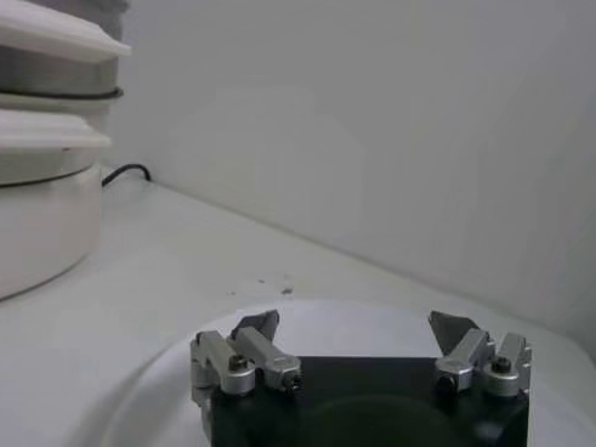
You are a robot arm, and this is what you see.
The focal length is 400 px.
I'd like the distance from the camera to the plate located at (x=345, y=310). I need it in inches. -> Its depth is about 13.9 in.
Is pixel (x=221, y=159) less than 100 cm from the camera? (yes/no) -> Yes.
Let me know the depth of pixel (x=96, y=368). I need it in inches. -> Estimated at 10.5 in.
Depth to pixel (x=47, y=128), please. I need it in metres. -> That's 0.249 m.
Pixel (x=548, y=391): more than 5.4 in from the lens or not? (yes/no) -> Yes.
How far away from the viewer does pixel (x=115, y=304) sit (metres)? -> Approximately 0.332 m.
